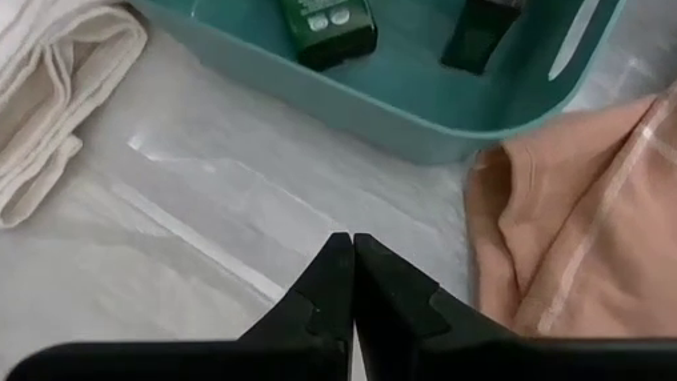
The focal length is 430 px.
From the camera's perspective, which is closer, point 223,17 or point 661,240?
point 661,240

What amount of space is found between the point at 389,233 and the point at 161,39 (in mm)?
235

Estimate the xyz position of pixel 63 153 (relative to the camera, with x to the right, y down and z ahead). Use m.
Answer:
(-0.203, -0.027, 0.303)

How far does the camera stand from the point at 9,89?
277 millimetres

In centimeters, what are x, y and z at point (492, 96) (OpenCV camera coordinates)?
(10.7, -6.6, 30.4)

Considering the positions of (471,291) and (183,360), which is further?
(471,291)

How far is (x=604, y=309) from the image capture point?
264mm

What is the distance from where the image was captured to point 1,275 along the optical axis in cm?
30.5

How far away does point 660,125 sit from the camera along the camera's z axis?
276 mm

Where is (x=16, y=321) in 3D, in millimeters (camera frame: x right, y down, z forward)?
(-232, 95, 297)

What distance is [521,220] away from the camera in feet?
0.927

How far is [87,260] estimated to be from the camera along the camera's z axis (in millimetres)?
303

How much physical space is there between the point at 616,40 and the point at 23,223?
459 mm

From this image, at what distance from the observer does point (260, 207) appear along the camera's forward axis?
0.304 m

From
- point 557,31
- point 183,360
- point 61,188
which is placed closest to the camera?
point 183,360

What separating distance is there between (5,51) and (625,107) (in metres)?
0.453

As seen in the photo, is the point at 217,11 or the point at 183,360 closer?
the point at 183,360

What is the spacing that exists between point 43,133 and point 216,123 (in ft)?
0.413

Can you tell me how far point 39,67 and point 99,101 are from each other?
45 mm

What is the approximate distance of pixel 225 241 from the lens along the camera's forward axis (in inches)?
11.84

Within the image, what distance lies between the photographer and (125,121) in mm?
322

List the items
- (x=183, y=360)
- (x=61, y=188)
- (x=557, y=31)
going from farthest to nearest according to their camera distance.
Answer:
1. (x=61, y=188)
2. (x=557, y=31)
3. (x=183, y=360)

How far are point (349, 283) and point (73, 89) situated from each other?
0.324 m
